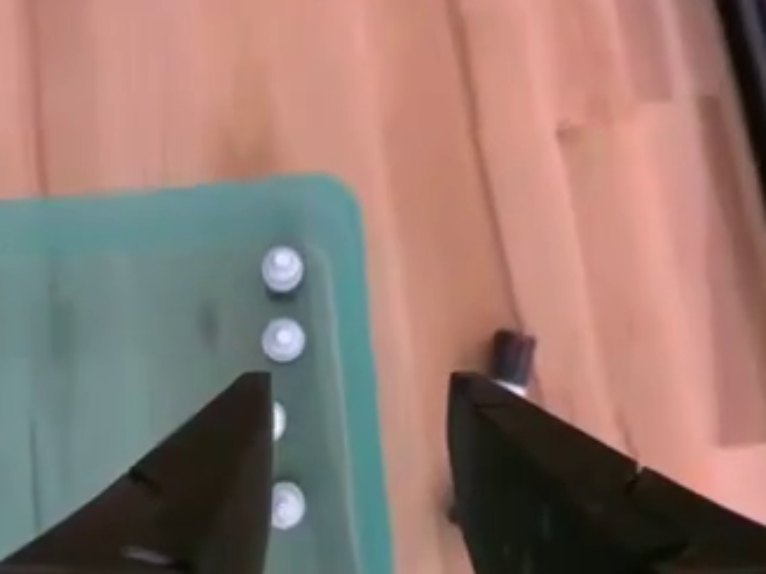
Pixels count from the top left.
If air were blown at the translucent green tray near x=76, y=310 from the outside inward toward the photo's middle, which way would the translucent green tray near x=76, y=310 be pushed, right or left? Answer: Right.
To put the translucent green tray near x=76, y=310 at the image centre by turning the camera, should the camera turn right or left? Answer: Left.
